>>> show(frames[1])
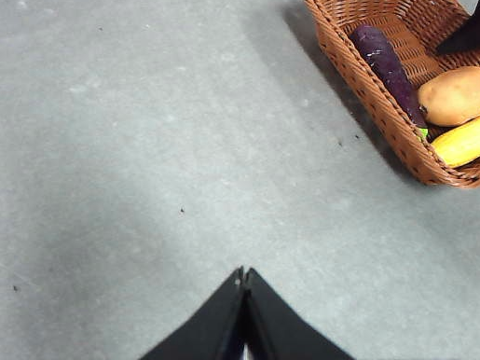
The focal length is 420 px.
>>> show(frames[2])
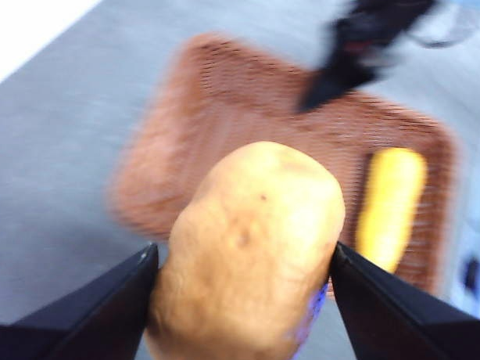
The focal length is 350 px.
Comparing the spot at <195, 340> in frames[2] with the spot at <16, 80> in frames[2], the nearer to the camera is the spot at <195, 340> in frames[2].
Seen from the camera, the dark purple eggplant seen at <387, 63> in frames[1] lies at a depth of 462 millimetres.
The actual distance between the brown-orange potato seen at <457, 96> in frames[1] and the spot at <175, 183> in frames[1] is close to 296 millimetres.
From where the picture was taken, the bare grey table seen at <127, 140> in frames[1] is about 418 millimetres away.
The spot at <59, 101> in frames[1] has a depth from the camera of 426 millimetres.
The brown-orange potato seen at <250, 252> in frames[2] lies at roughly 101 millimetres from the camera.
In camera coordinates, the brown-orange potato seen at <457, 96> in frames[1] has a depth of 432 millimetres.
